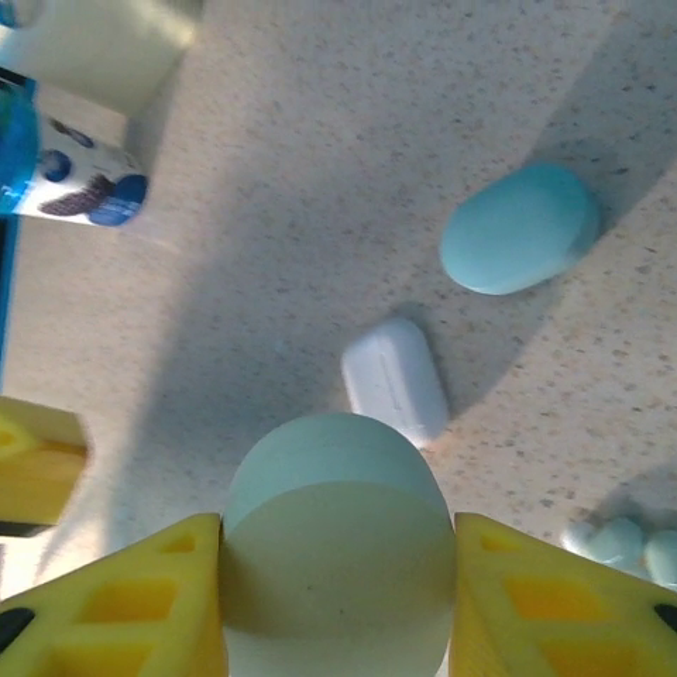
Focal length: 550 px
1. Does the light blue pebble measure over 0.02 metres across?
Yes.
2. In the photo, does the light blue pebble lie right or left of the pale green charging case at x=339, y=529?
Right.
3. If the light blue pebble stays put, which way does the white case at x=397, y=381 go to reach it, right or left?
Right.
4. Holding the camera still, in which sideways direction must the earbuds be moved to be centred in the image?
Left.
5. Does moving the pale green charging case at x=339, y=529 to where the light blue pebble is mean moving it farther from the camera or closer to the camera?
Farther.
